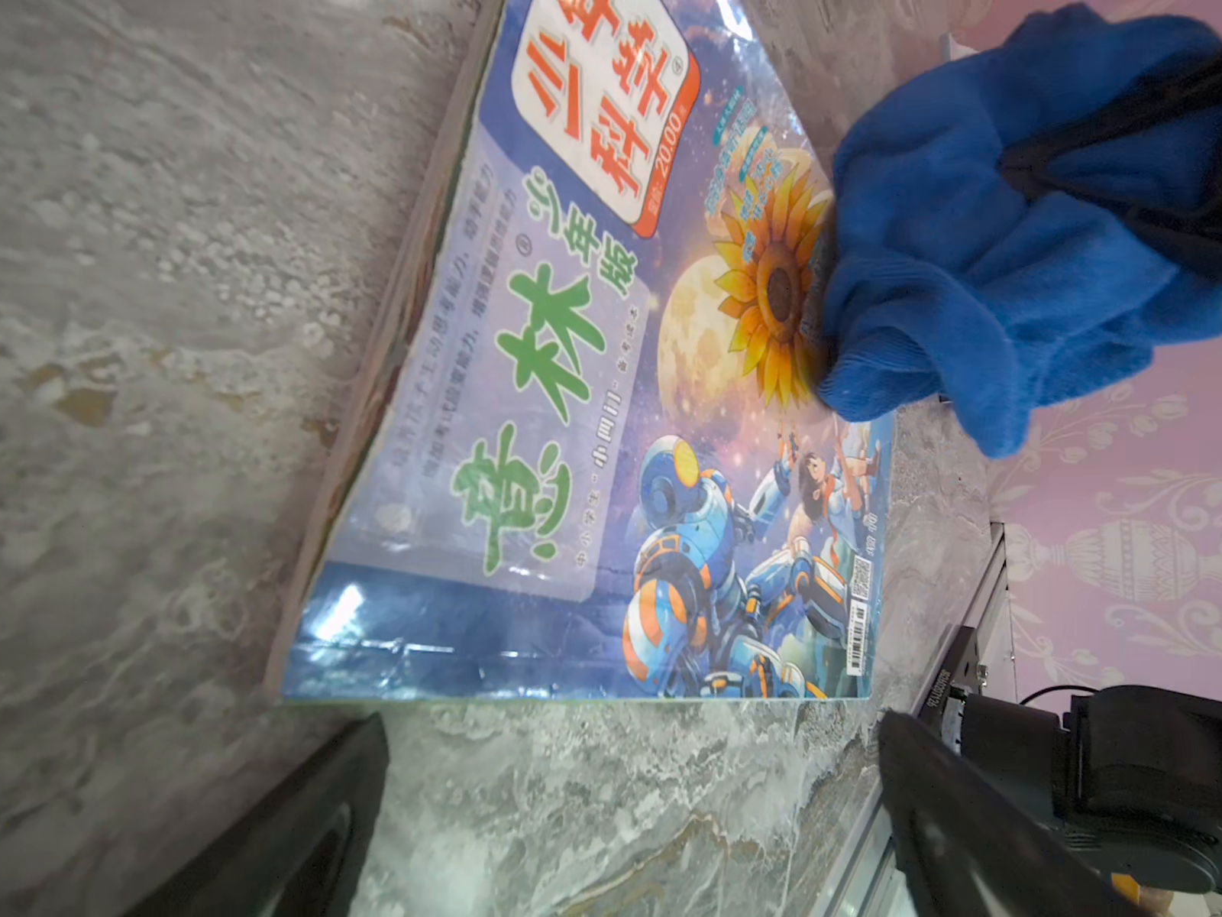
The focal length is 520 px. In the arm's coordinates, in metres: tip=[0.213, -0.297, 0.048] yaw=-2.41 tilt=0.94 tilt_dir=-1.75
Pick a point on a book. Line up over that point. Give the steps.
Book: pixel (599, 517)
Going straight down, the gripper lands at: (526, 691)
Error right in the image ≈ 0.021 m
Error up in the image ≈ 0.036 m
Image right, in the arm's axes = (cos(yaw), sin(yaw)) = (cos(-2.41), sin(-2.41)) = (-0.744, -0.668)
Image up, in the arm's axes = (-sin(yaw), cos(yaw)) = (0.668, -0.744)
Move = error right · image right + error up · image up = 0.021 · (-0.744, -0.668) + 0.036 · (0.668, -0.744) = (0.008, -0.041) m
New position = tip + move = (0.213, -0.297) + (0.008, -0.041) = (0.221, -0.338) m
Distance to move = √(0.008² + (-0.041)²) = 0.042 m
Lined up already (within 0.02 m)? 0.042 ≥ 0.02, so no
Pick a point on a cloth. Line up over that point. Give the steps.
Cloth: pixel (996, 300)
Going straight down, the gripper lands at: (526, 691)
Error right in the image ≈ 0.140 m
Error up in the image ≈ 0.102 m
Image right, in the arm's axes = (cos(yaw), sin(yaw)) = (cos(-2.41), sin(-2.41)) = (-0.744, -0.668)
Image up, in the arm's axes = (-sin(yaw), cos(yaw)) = (0.668, -0.744)
Move = error right · image right + error up · image up = 0.140 · (-0.744, -0.668) + 0.102 · (0.668, -0.744) = (-0.036, -0.169) m
New position = tip + move = (0.213, -0.297) + (-0.036, -0.169) = (0.177, -0.466) m
Distance to move = √((-0.036)² + (-0.169)²) = 0.173 m
Lined up already (within 0.02 m)? 0.173 ≥ 0.02, so no
